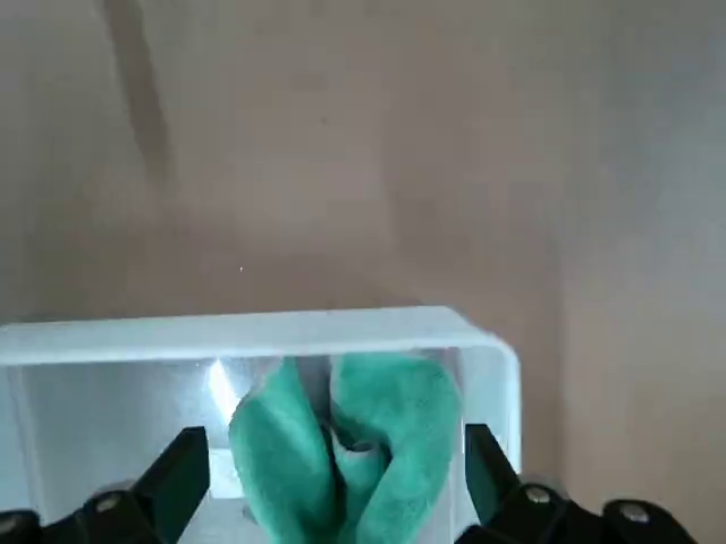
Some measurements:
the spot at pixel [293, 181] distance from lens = 25.9 cm
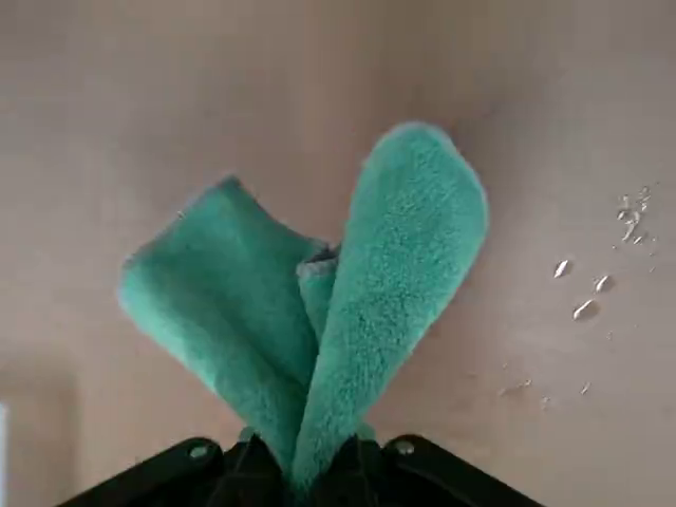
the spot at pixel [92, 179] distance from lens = 28.5 cm
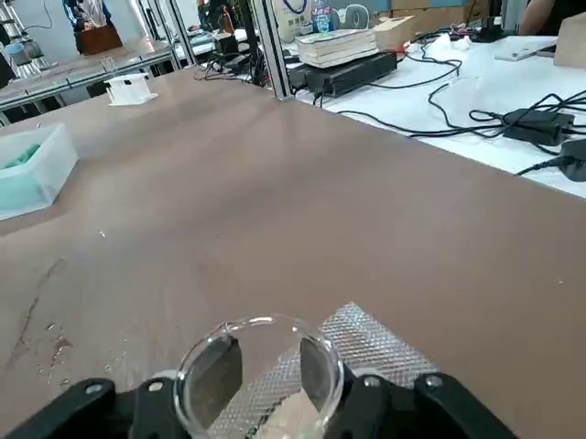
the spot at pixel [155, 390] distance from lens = 12.3 cm
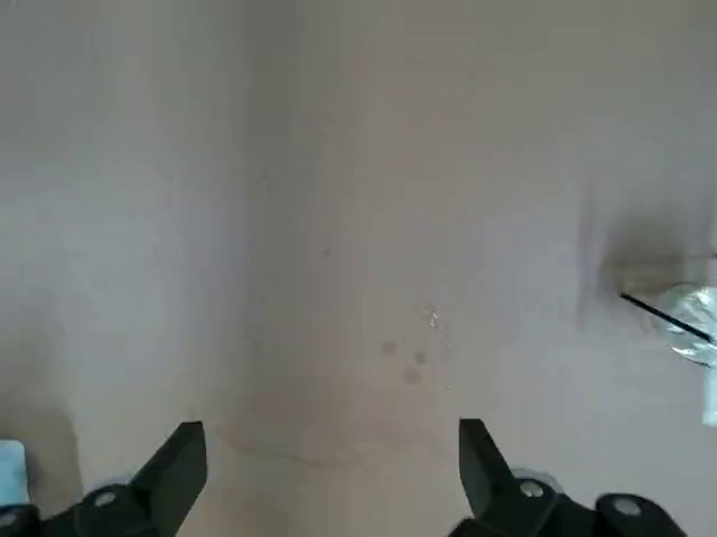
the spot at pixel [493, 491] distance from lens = 15.9 cm
